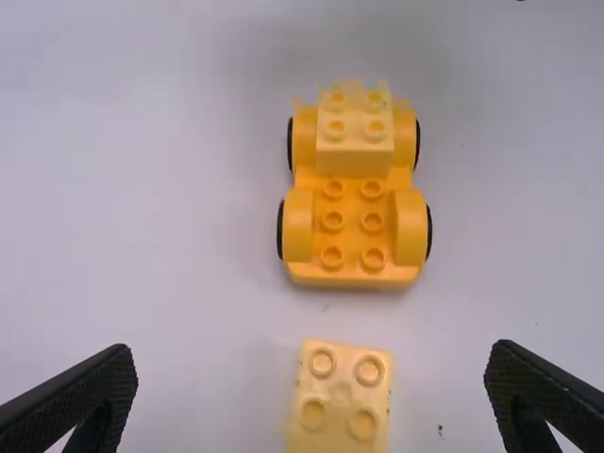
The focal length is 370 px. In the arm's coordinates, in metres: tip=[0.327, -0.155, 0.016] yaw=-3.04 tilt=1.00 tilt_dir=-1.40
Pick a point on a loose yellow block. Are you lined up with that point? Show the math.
Loose yellow block: pixel (340, 397)
Where the gripper would land if lowered vertically: (322, 382)
Error right in the image ≈ 0.006 m
Error up in the image ≈ -0.005 m
Image right, in the arm's axes = (cos(yaw), sin(yaw)) = (cos(-3.04), sin(-3.04)) = (-0.995, -0.101)
Image up, in the arm's axes = (-sin(yaw), cos(yaw)) = (0.101, -0.995)
Move = error right · image right + error up · image up = 0.006 · (-0.995, -0.101) + (-0.005) · (0.101, -0.995) = (-0.006, 0.004) m
Goal = tip + move = (0.327, -0.155) + (-0.006, 0.004) = (0.321, -0.151) m
Length of the move = √((-0.006)² + 0.004²) = 0.007 m
Lined up (within 0.02 m)? 0.007 < 0.02, so yes
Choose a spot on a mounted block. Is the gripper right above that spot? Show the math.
Mounted block: pixel (354, 145)
Where the gripper would land if lowered vertically: (322, 382)
Error right in the image ≈ 0.016 m
Error up in the image ≈ 0.086 m
Image right, in the arm's axes = (cos(yaw), sin(yaw)) = (cos(-3.04), sin(-3.04)) = (-0.995, -0.101)
Image up, in the arm's axes = (-sin(yaw), cos(yaw)) = (0.101, -0.995)
Move = error right · image right + error up · image up = 0.016 · (-0.995, -0.101) + 0.086 · (0.101, -0.995) = (-0.007, -0.087) m
Goal = tip + move = (0.327, -0.155) + (-0.007, -0.087) = (0.320, -0.242) m
Length of the move = √((-0.007)² + (-0.087)²) = 0.087 m
Lined up (within 0.02 m)? 0.087 ≥ 0.02, so no
